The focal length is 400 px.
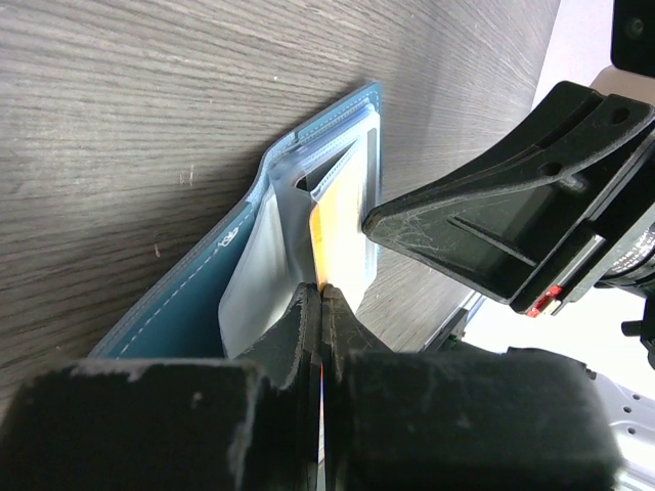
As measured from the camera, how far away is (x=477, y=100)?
0.337m

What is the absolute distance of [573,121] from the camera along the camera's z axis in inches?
7.07

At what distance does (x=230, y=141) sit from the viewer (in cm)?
12.3

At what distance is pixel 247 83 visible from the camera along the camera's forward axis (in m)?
0.122

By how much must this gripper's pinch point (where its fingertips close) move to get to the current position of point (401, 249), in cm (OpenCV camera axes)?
(3.6, -1.8, 3.2)

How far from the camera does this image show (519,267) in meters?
0.191

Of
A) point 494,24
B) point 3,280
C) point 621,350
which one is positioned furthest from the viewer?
point 621,350

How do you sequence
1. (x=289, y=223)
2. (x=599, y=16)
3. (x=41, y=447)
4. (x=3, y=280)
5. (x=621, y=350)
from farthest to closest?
(x=621, y=350) > (x=599, y=16) > (x=289, y=223) > (x=3, y=280) > (x=41, y=447)

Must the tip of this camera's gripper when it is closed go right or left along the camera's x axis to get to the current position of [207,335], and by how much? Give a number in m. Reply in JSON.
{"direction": "left", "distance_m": 0.036}

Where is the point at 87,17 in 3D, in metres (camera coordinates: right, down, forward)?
(-0.050, -0.047, 0.082)

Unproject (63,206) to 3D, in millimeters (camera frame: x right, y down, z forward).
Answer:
(-58, -9, 87)

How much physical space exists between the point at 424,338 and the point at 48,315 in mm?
368

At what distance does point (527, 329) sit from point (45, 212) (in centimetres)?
75.4

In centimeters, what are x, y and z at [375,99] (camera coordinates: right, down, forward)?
(2.1, -6.8, 18.5)

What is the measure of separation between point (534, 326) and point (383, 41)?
65.2cm

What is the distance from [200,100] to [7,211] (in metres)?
0.053

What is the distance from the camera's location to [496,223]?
18.1cm

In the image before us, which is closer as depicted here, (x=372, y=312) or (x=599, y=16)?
(x=372, y=312)

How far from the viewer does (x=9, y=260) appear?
0.267 feet

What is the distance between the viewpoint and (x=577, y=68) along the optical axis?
57.8 cm

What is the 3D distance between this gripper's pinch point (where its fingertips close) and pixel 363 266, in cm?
5.4

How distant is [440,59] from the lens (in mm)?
246

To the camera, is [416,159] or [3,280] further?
[416,159]

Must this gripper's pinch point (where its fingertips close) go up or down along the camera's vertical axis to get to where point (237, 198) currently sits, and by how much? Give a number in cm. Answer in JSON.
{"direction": "up", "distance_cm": 3.4}

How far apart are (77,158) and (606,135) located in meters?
0.181

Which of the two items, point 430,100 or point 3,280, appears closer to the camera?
point 3,280

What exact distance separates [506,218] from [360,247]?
2.63 inches
